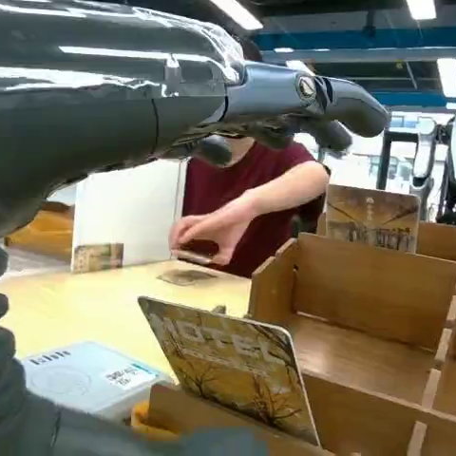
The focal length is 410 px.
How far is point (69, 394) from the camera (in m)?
0.205
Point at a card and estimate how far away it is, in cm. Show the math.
Location: (373, 216)
Edge pixels: (327, 212), (418, 224)
Apparent size = √((418 − 327)² + (224 − 212)²) = 92 px
Real size ≈ 5.1 cm
Depth = focal length × real size / apparent size = 410 × 5.1 / 92 = 22.7 cm
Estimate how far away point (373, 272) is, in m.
0.227
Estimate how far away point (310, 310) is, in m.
0.250
